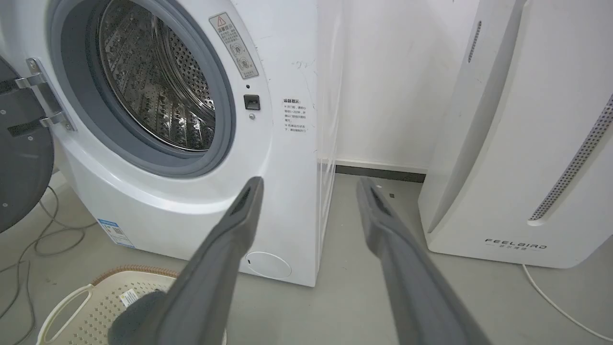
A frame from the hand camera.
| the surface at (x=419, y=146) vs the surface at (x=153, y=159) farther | surface at (x=419, y=146) |
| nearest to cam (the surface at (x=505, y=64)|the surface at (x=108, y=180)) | surface at (x=505, y=64) |
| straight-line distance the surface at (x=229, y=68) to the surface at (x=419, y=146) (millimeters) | 742 |
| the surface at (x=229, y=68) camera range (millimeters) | 321 |
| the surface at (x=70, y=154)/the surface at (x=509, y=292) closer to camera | surface at (x=70, y=154) |
